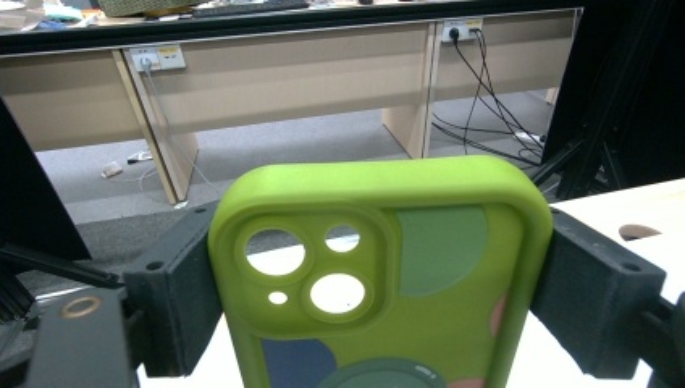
Question: In this picture, how far from the camera is the case located at column 437, row 322? I need it in mm. Roughly is fine. Don't use digits.
Answer: eighty-six millimetres

Question: In this picture, how far from the camera is the surface at column 42, row 99? I need it in mm. Roughly is fine. Don't use digits.
Answer: one thousand two hundred twenty millimetres

Question: In this picture, how far from the camera is the surface at column 661, row 92? I need it in mm. Roughly is fine. Don't use digits.
Answer: one thousand one hundred twenty-four millimetres

